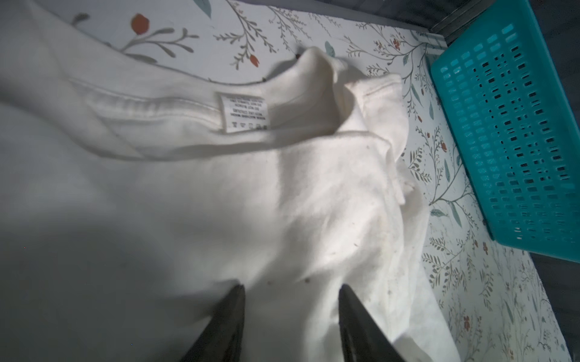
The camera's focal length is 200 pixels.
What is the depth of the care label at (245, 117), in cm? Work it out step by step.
Actual size ≈ 2.2 cm
Opposite edges: (244, 95), (247, 130)
Size in pixels = √((247 - 244)² + (130 - 95)²) = 35 px
Depth = focal length · actual size / size in pixels = 200 · 2.2 / 35 = 12.6 cm
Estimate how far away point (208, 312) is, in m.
0.089
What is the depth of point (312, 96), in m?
0.144
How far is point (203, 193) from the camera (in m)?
0.095
